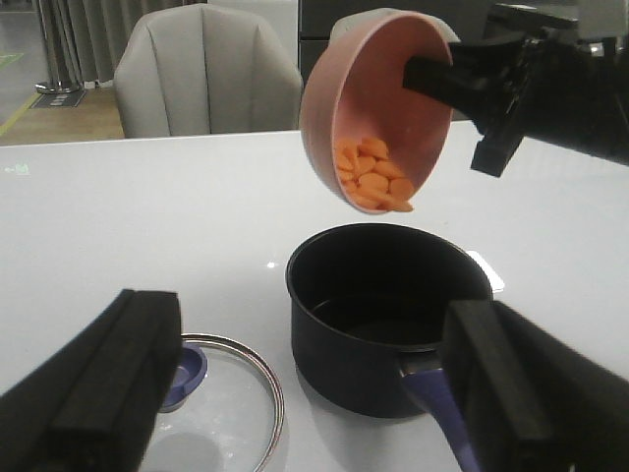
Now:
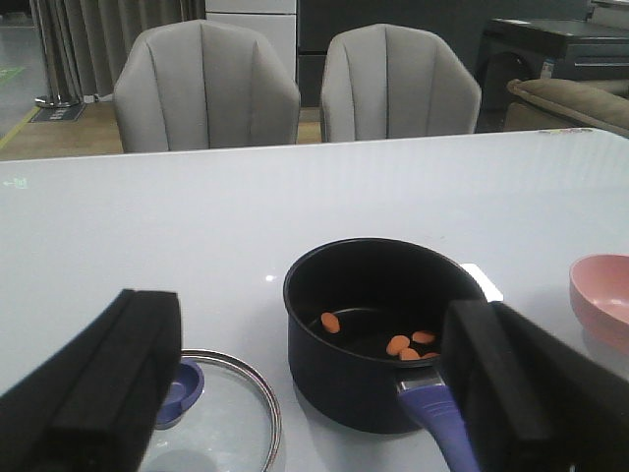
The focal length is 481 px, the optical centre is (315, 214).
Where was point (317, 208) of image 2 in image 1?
[320, 194]
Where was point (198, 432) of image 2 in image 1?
[201, 415]
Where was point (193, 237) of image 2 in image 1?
[195, 222]
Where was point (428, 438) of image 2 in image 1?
[433, 422]
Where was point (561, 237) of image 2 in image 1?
[565, 223]
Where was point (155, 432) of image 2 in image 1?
[159, 416]
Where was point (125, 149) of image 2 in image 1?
[126, 135]
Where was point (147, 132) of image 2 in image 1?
[148, 117]
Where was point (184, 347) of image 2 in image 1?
[187, 332]
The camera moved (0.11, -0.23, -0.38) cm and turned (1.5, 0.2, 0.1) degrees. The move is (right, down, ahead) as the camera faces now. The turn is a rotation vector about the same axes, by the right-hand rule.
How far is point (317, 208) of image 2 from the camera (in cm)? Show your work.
In image 1: (320, 194)
Lens distortion: small
Corrected for the turn = (320, 194) rotated by (-1.5, -0.2, -0.1) degrees = (318, 207)
Parallax in x = 318 - 317 = 1 px, too small to triangulate
Depth by eye ≈ 72.5 cm
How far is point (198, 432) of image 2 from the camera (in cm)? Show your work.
In image 1: (201, 415)
Lens distortion: small
Corrected for the turn = (201, 415) rotated by (-1.5, -0.2, -0.1) degrees = (198, 430)
Parallax in y = 430 - 432 = -2 px, too small to triangulate
Depth by eye ≈ 39.0 cm
